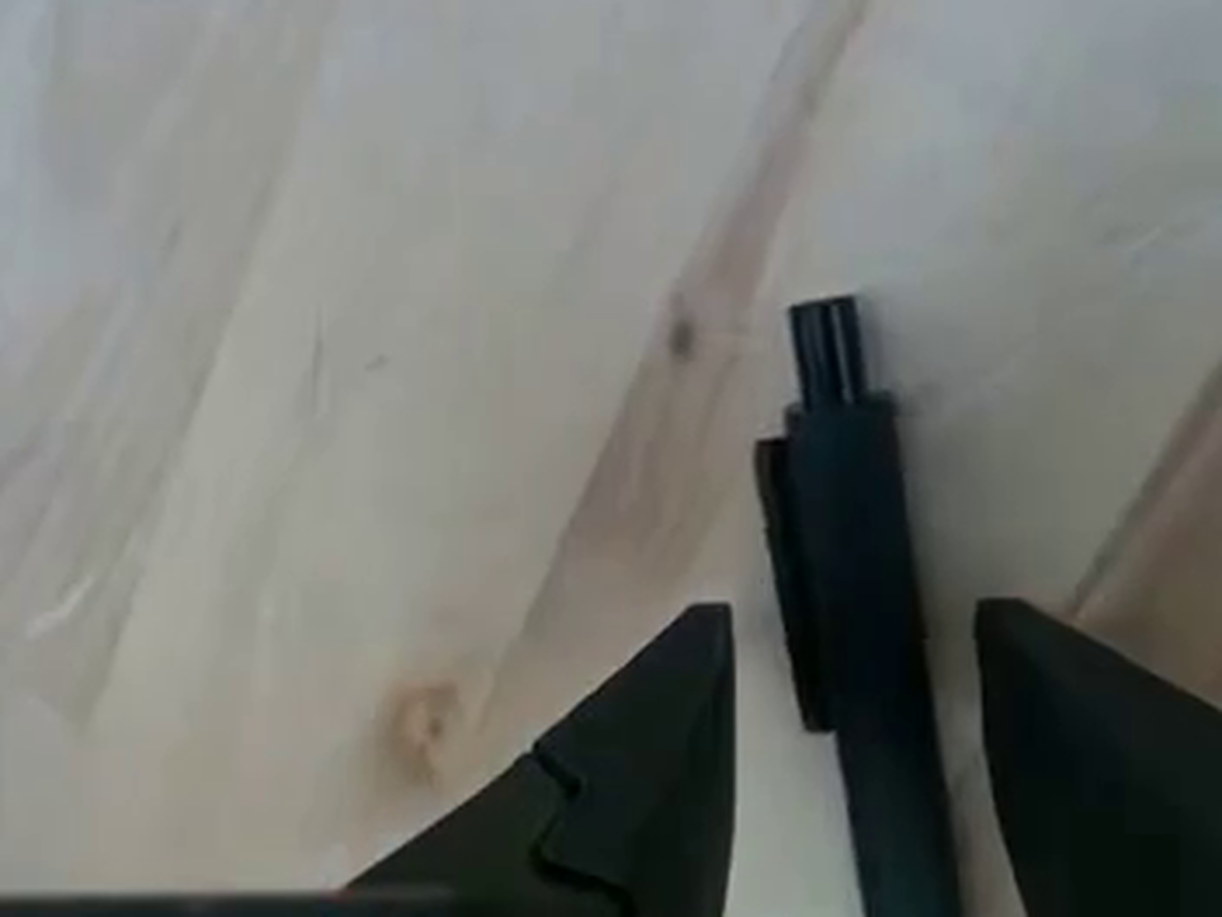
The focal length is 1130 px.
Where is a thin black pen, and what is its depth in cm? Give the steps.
Position in the image: (859, 717)
Edge pixels: (798, 689), (928, 672)
Size in the image = √((928 - 798)² + (689 - 672)²) = 131 px
True size ≈ 1.3 cm
Depth = focal length × true size / size in the image = 1130 × 1.3 / 131 = 11.2 cm
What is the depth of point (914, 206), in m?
0.105
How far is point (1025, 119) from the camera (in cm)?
10.1
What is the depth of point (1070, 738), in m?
0.082
